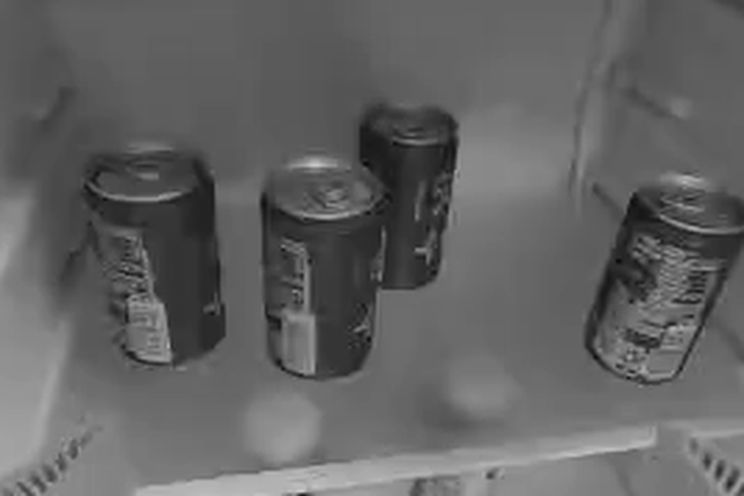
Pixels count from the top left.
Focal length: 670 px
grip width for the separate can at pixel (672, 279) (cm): 6
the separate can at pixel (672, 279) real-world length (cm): 11
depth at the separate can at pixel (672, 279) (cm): 32
